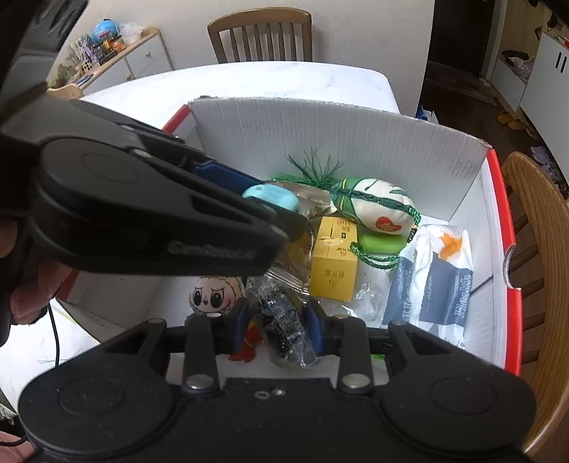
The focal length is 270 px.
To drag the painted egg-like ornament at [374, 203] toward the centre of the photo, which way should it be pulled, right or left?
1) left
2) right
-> 1
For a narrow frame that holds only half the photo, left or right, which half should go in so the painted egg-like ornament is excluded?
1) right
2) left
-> 2
